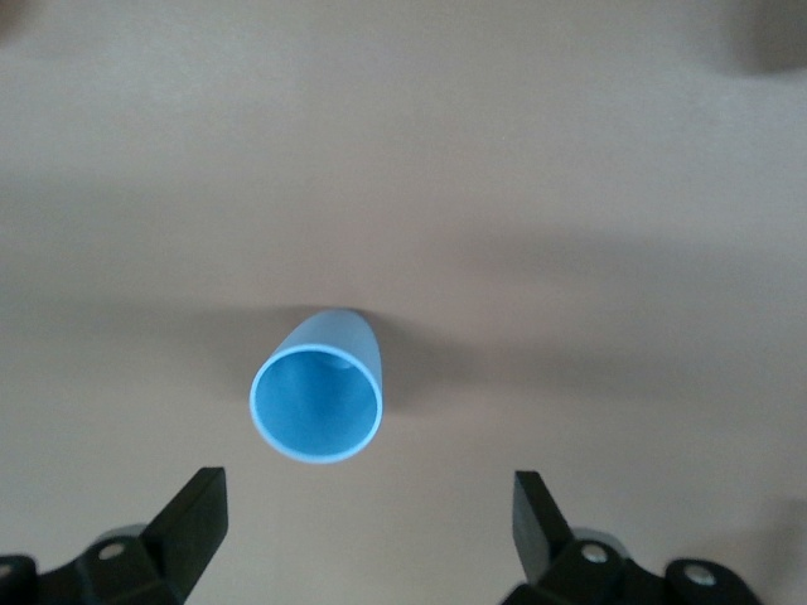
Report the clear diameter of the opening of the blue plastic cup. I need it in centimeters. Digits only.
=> 7.3
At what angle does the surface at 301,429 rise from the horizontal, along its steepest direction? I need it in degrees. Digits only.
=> 85
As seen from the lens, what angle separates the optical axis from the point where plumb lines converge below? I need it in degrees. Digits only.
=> 18
